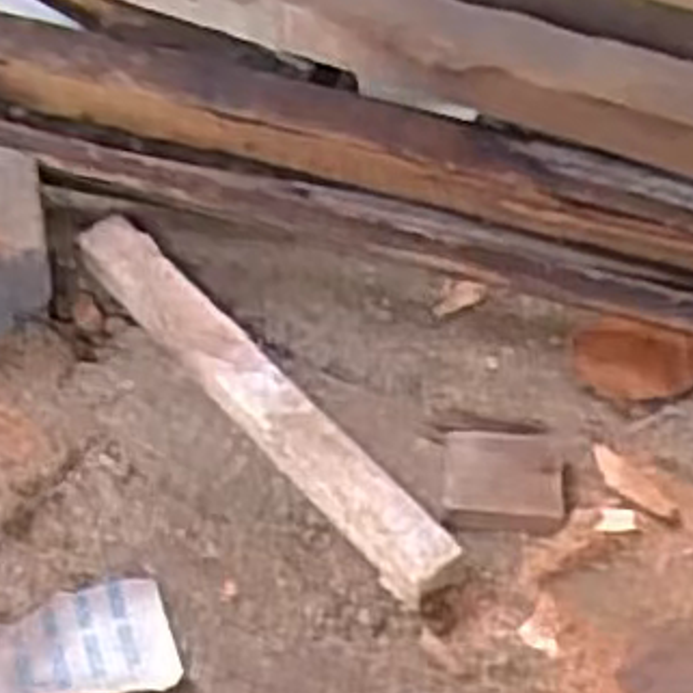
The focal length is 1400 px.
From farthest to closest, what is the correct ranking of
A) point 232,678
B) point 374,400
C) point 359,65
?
point 359,65, point 374,400, point 232,678

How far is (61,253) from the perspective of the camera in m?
0.888

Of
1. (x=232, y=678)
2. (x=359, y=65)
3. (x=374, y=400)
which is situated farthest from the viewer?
(x=359, y=65)

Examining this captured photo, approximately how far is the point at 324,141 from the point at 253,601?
0.292m

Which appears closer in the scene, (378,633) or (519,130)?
(378,633)

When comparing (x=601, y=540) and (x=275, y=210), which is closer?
(x=601, y=540)

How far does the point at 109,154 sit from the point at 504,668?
365 millimetres

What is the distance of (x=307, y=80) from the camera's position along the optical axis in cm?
89.5

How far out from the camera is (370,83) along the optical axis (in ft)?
2.872

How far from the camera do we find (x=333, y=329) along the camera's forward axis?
832 mm

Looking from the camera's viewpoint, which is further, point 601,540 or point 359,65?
point 359,65

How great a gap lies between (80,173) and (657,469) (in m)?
0.367

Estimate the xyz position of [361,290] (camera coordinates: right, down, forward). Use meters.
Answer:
(0.009, -0.034, 0.850)

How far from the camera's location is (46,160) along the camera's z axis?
0.815 m

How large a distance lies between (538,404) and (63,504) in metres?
0.267

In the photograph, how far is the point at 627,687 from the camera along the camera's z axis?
65.9 centimetres

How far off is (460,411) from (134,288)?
19.8 centimetres

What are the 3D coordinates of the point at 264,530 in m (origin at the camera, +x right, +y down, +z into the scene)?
(-0.043, 0.095, 0.730)

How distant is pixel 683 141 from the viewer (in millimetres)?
813

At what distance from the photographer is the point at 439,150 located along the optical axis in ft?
2.768

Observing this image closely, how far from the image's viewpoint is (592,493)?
0.739m

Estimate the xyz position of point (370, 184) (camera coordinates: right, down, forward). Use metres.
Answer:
(0.014, -0.099, 0.858)

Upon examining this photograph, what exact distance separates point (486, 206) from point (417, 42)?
0.352 ft
